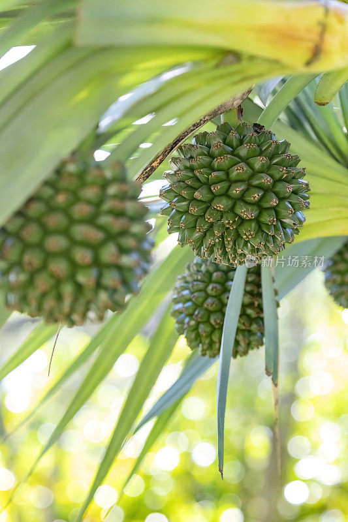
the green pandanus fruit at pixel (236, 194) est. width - 17 centimetres
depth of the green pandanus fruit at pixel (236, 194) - 86 centimetres
